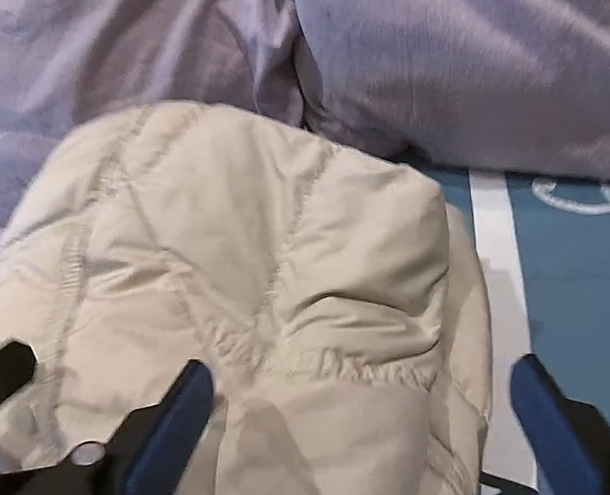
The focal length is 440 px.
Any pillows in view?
yes
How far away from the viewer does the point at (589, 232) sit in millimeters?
Close to 251 mm.
